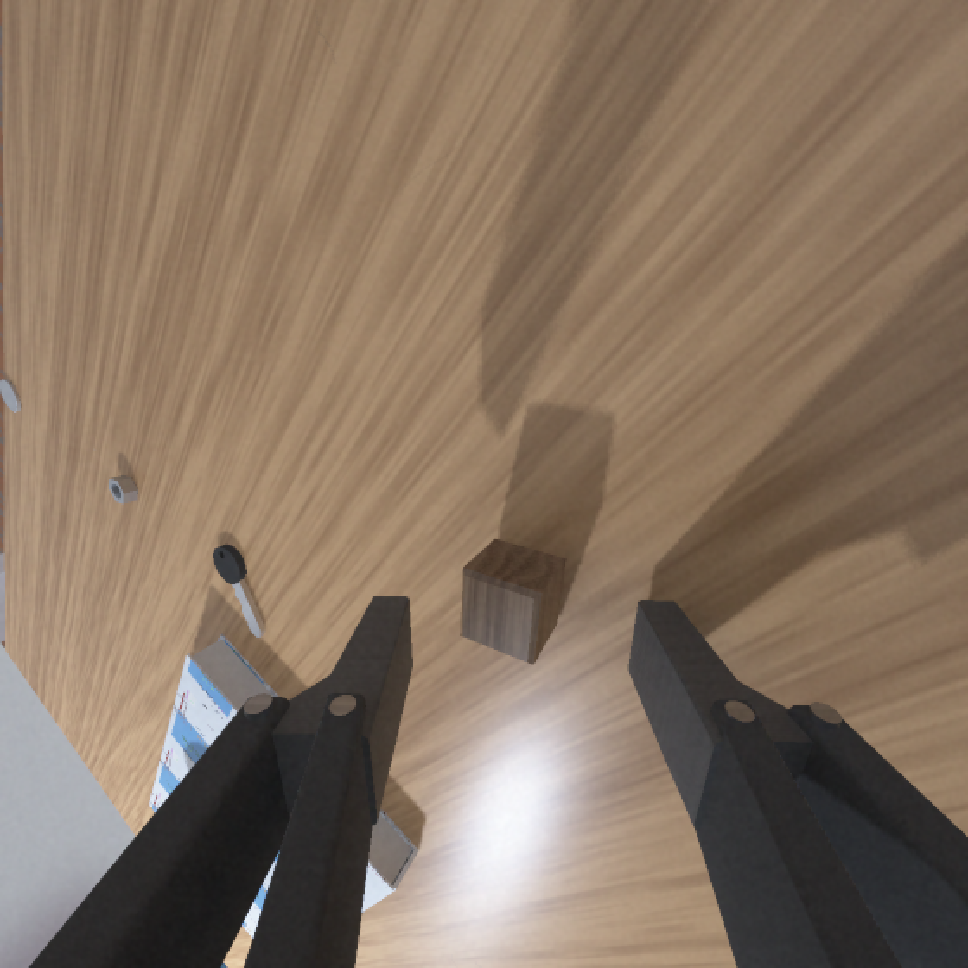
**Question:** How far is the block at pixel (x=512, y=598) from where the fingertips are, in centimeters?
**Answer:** 1.4 centimeters

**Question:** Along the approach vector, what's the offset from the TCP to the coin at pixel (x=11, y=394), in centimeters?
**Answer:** 17.1 centimeters

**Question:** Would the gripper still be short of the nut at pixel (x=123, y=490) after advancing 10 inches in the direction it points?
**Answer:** no

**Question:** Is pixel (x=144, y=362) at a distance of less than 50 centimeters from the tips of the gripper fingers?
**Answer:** yes

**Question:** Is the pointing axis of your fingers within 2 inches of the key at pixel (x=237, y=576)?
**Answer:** no

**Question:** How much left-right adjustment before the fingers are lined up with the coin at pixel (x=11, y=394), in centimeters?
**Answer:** left by 30.2 centimeters

